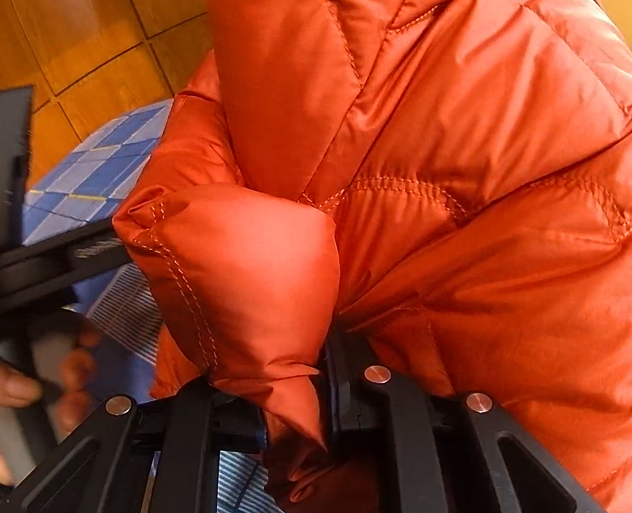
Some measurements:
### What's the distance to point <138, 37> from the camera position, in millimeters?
~841 mm.

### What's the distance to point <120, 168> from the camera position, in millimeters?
~518 mm.

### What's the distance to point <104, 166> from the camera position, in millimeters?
~565 mm.

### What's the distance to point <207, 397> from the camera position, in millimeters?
~76 mm.

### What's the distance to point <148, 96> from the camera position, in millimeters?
~968 mm.

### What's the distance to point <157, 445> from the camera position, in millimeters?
~68 mm.

